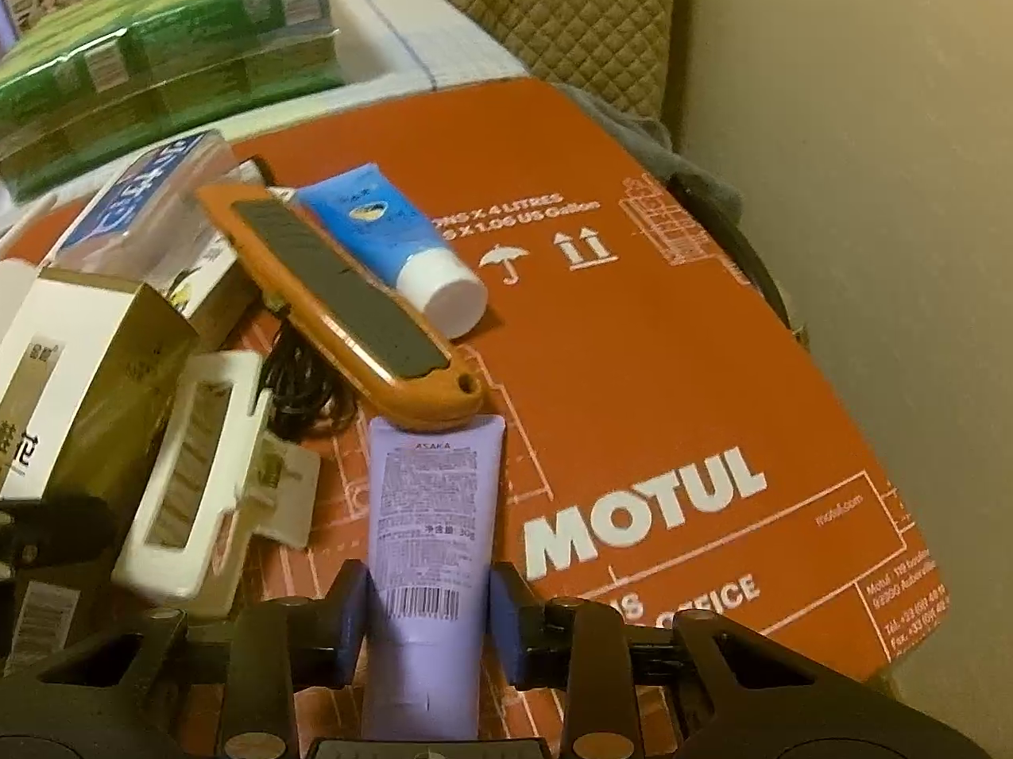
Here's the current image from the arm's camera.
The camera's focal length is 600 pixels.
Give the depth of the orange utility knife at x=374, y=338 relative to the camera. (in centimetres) The orange utility knife at x=374, y=338 sits about 19.0 cm away.
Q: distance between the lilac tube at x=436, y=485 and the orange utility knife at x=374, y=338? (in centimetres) About 5.5 cm.
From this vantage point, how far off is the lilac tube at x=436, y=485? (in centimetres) The depth is 16.4 cm.
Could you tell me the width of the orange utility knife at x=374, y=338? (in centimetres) I'd estimate 3.2 cm.
